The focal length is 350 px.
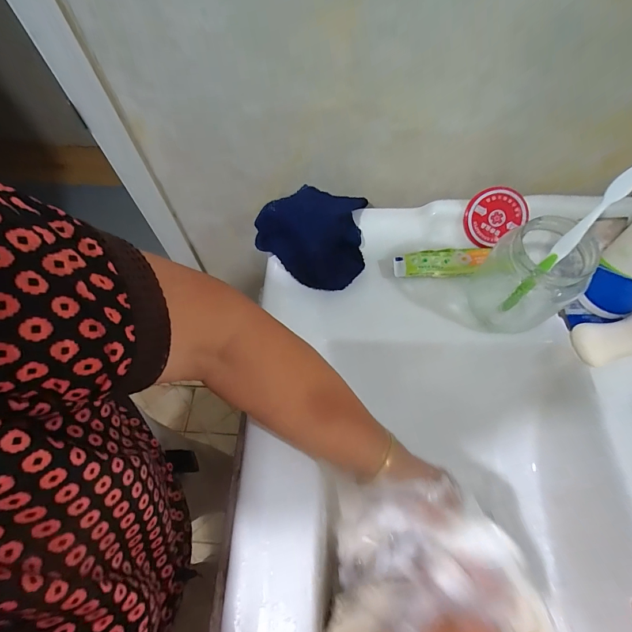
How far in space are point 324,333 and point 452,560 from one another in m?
0.23

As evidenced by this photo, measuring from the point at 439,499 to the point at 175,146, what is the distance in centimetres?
47.0

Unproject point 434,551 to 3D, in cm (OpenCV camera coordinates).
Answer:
(9.4, 18.6, 28.1)

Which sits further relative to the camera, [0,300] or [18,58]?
[18,58]

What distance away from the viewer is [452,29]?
313 mm

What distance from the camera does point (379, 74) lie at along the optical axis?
34.8 centimetres

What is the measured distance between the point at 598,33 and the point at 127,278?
0.45 m

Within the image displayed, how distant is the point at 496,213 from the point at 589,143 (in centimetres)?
12.9

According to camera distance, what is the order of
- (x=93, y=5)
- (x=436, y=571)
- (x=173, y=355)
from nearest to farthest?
1. (x=173, y=355)
2. (x=436, y=571)
3. (x=93, y=5)

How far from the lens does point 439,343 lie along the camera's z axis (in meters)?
0.39

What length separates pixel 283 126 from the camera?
40.4cm

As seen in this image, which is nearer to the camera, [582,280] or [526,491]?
[582,280]

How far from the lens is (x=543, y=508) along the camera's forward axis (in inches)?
15.97

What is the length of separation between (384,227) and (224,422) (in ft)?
3.23

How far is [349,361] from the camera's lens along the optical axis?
15.16 inches

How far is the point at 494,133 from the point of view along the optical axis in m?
0.39

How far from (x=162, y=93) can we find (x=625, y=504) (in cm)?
60.1

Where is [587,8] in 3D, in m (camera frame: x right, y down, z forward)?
(0.236, -0.266, 0.296)

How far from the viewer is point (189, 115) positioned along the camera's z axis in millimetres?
383

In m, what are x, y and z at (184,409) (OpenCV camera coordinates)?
(-0.469, 0.333, 1.271)

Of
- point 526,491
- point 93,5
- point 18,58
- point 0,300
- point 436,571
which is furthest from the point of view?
point 526,491

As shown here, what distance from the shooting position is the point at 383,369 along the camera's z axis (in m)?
0.39

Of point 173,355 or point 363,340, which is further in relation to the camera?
point 363,340
